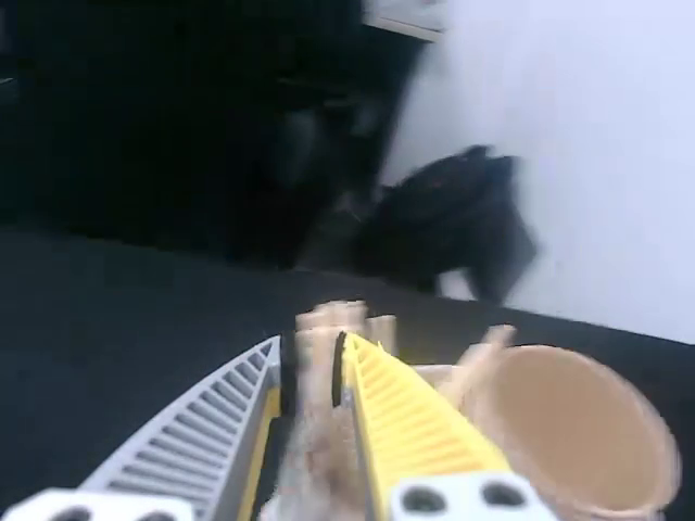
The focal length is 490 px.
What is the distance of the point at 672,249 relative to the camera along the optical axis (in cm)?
72.4

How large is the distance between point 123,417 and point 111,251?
16.0 cm

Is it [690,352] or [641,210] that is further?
[641,210]

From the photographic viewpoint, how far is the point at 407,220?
1.363 metres

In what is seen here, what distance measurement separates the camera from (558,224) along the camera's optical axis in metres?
0.946

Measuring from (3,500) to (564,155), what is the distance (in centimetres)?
94.8

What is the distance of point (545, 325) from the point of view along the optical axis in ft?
1.663

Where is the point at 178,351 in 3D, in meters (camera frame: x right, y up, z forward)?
(-0.131, -0.071, 0.384)

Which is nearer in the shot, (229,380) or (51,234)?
(229,380)

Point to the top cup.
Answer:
[564,422]

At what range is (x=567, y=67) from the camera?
0.912 metres

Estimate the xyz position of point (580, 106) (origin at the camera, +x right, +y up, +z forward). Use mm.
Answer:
(420, 276, 883)

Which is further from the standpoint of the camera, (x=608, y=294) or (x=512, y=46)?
(x=512, y=46)

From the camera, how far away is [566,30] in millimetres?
909

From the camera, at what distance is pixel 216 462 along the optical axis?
0.273 ft

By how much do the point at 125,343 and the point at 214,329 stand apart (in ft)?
0.219

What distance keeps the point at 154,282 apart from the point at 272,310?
10.3 centimetres

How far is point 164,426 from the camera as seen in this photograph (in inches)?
3.49

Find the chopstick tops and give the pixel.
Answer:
(330, 319)
